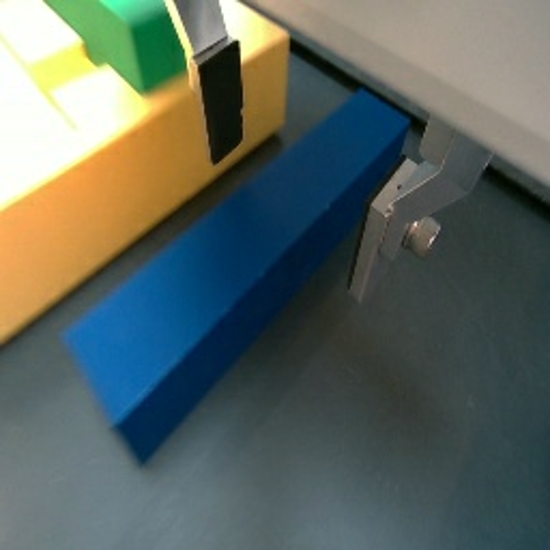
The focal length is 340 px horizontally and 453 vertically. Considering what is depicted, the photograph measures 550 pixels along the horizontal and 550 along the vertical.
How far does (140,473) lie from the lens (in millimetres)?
137

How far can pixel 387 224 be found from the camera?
12.1 centimetres

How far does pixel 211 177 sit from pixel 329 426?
13.6 centimetres

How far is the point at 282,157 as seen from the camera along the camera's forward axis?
0.180 m

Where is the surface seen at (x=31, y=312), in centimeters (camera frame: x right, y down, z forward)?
(-11.7, 1.4, 16.4)

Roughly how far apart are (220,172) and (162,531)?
15.6cm

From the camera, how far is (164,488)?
0.443 ft

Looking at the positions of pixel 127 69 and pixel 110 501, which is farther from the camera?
pixel 127 69

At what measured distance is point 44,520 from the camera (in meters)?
0.128

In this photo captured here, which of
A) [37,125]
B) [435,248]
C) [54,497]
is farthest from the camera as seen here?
[435,248]

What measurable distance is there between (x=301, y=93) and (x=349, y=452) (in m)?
0.219

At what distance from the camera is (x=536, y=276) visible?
19.7cm

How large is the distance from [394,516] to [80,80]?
8.57 inches

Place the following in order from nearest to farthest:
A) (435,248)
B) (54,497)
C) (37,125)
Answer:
(54,497) < (37,125) < (435,248)

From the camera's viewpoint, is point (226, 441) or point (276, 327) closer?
point (226, 441)

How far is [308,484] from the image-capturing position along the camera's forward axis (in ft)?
0.453

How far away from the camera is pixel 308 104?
27.4 centimetres

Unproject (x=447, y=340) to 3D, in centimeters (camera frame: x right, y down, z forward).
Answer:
(9.3, 2.6, 17.3)

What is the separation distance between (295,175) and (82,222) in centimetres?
10.7

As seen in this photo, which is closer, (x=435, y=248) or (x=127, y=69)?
(x=127, y=69)

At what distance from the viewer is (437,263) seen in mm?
198

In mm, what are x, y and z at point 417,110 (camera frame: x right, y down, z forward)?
(114, -94, 254)

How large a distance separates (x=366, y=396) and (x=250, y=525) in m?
0.067
